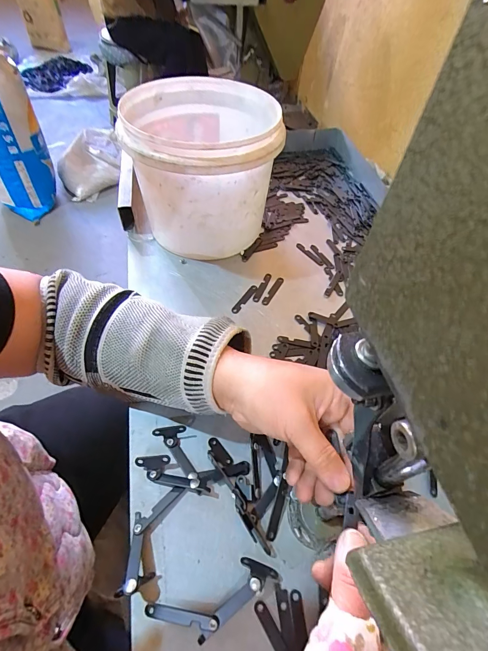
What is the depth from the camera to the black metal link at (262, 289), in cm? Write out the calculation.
Opposite edges: (268, 273), (254, 302)
Actual size parallel to the image plane ≈ 4.1 cm
Apparent size = √((268 − 254)² + (302 − 273)²) = 32 px
Focal length ≈ 330 px
Depth = focal length × actual size / apparent size = 330 × 4.1 / 32 = 42.3 cm
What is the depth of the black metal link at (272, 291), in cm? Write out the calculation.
Opposite edges: (281, 278), (263, 305)
Actual size parallel to the image plane ≈ 4.2 cm
Apparent size = √((281 − 263)² + (305 − 278)²) = 32 px
Depth = focal length × actual size / apparent size = 330 × 4.2 / 32 = 43.3 cm
